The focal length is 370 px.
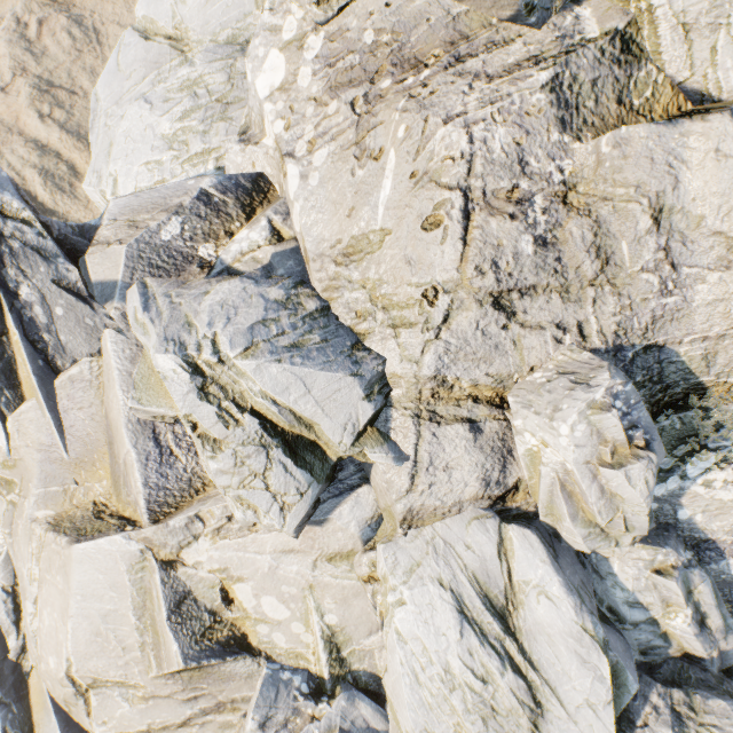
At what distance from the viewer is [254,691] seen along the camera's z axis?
384 inches

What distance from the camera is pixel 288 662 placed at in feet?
31.6

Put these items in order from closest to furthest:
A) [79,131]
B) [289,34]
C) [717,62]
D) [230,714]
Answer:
[717,62] < [289,34] < [230,714] < [79,131]

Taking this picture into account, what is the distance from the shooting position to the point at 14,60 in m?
18.6

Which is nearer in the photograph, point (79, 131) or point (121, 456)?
point (121, 456)

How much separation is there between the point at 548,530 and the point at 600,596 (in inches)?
87.2

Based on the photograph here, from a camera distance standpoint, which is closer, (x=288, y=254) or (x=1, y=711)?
(x=288, y=254)

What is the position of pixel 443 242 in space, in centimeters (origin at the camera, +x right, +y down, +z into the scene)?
(160, -257, 758)

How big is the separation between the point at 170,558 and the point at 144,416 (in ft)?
12.3

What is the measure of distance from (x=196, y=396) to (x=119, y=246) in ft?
15.2

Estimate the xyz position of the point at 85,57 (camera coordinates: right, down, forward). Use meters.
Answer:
(-14.60, -16.03, 19.03)

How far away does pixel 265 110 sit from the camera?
8.76m

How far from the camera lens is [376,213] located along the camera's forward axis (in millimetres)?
8023

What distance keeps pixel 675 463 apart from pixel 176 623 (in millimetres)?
12638

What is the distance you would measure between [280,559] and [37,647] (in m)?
7.70

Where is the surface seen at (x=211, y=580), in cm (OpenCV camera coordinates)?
(-397, 547, 938)

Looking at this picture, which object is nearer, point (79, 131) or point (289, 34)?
point (289, 34)

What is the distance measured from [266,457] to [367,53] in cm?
912

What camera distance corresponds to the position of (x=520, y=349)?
7879 millimetres

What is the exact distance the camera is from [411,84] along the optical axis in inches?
306

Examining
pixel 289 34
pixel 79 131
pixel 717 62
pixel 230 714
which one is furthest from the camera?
pixel 79 131

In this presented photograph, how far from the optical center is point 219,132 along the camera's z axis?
38.8 feet

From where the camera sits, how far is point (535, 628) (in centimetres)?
793
